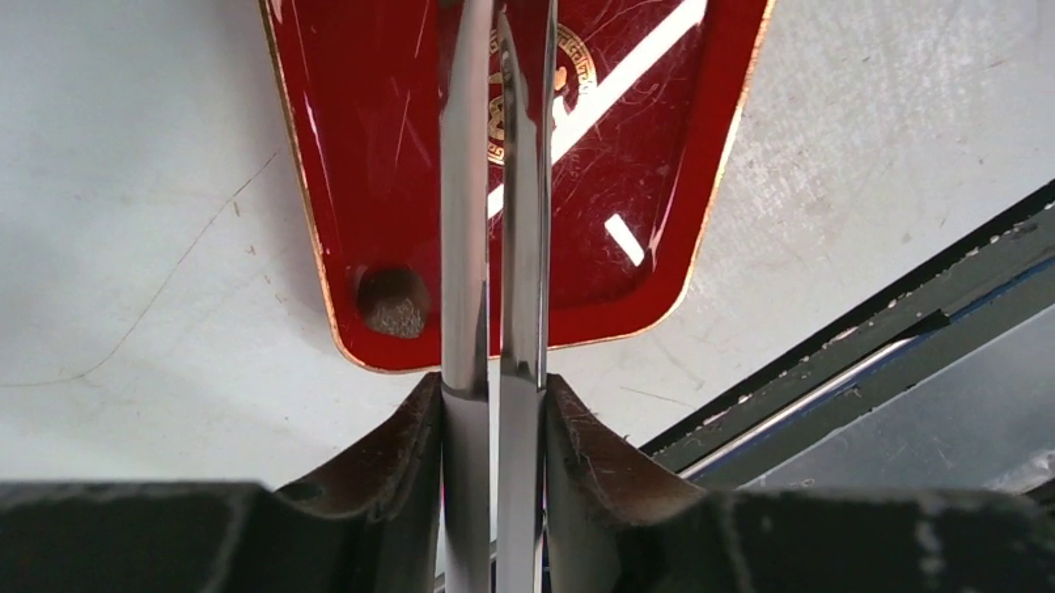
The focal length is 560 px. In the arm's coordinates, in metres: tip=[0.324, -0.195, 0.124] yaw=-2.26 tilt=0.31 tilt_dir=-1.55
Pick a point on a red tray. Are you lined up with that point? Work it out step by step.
Red tray: at (656, 55)
Going straight down, the gripper lands at: (494, 382)
Error right in the image ≈ 0.090 m
Error up in the image ≈ 0.050 m
Image right, in the arm's axes = (cos(yaw), sin(yaw)) = (cos(-2.26), sin(-2.26)) = (-0.636, -0.772)
Image up, in the arm's axes = (-sin(yaw), cos(yaw)) = (0.772, -0.636)
Move = error right × image right + error up × image up = 0.090 × (-0.636, -0.772) + 0.050 × (0.772, -0.636) = (-0.019, -0.101) m
New position = tip + move = (0.324, -0.195) + (-0.019, -0.101) = (0.305, -0.296) m
Length of the move = √((-0.019)² + (-0.101)²) = 0.103 m
Lined up (within 0.02 m)? 0.103 ≥ 0.02, so no
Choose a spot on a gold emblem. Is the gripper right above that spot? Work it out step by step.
Gold emblem: at (575, 75)
Going straight down, the gripper lands at: (494, 382)
Error right in the image ≈ 0.058 m
Error up in the image ≈ 0.045 m
Image right, in the arm's axes = (cos(yaw), sin(yaw)) = (cos(-2.26), sin(-2.26)) = (-0.636, -0.772)
Image up, in the arm's axes = (-sin(yaw), cos(yaw)) = (0.772, -0.636)
Move = error right × image right + error up × image up = 0.058 × (-0.636, -0.772) + 0.045 × (0.772, -0.636) = (-0.002, -0.073) m
New position = tip + move = (0.324, -0.195) + (-0.002, -0.073) = (0.322, -0.268) m
Length of the move = √((-0.002)² + (-0.073)²) = 0.073 m
Lined up (within 0.02 m)? 0.073 ≥ 0.02, so no
